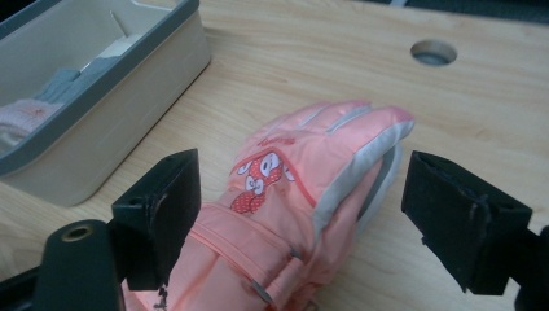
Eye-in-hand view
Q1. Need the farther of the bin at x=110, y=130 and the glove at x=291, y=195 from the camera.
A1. Probably the bin.

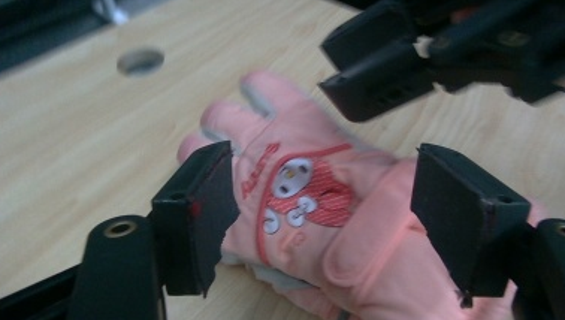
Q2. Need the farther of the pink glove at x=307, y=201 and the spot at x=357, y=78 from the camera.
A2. Probably the pink glove at x=307, y=201.

